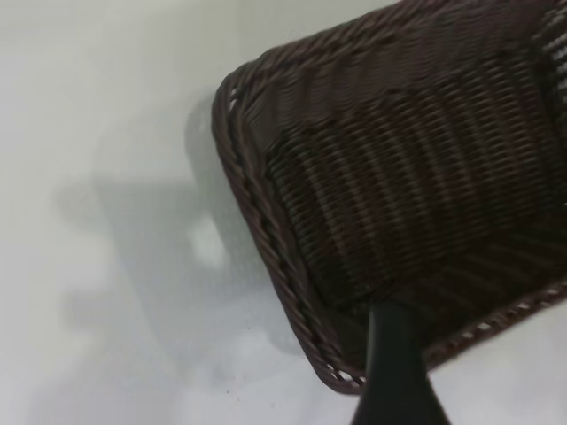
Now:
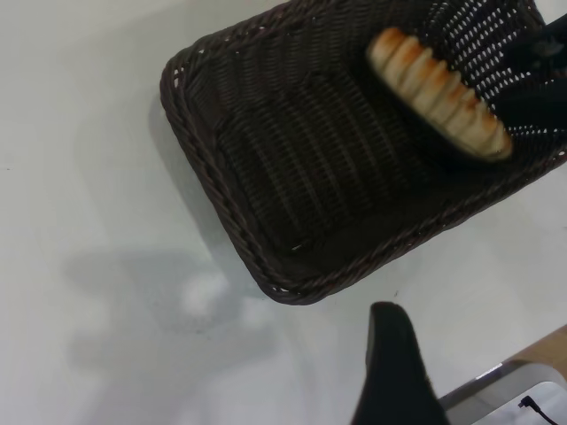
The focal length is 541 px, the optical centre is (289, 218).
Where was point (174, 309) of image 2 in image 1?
[199, 366]
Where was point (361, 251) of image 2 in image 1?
[445, 333]
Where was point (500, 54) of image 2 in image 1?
out of view
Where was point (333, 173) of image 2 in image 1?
[401, 214]
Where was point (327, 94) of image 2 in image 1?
[402, 117]
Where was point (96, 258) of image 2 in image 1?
[109, 299]
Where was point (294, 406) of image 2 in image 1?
out of view
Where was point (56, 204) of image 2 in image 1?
[65, 231]
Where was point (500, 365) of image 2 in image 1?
out of view
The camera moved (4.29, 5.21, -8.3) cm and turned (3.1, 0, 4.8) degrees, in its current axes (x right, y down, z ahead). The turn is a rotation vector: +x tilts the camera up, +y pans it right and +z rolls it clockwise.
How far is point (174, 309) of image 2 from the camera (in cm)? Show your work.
Same point in image 1: (199, 366)
Lens distortion: small
Without the rotation = (199, 366) rotated by (-3.1, 0, -4.8) degrees = (212, 405)
Disparity in y = 405 - 309 = 96 px
Pixels from centre = 405 - 218 = 187 px
Depth = (focal length · move down - pixels from centre · move ahead) / disparity = (541 · 5.21 - 187 · (-8.3)) / 96 = (2818.61 - (-1552.1)) / 96 = 4370.71 / 96 = 45.5 cm
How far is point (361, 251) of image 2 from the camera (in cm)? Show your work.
Same point in image 1: (445, 333)
Lens distortion: small
Without the rotation = (445, 333) rotated by (-3.1, 0, -4.8) degrees = (457, 350)
Disparity in y = 350 - 251 = 99 px
Pixels from centre = 350 - 218 = 132 px
Depth = (focal length · move down - pixels from centre · move ahead) / disparity = (541 · 5.21 - 132 · (-8.3)) / 99 = (2818.61 - (-1095.6)) / 99 = 3914.21 / 99 = 39.5 cm
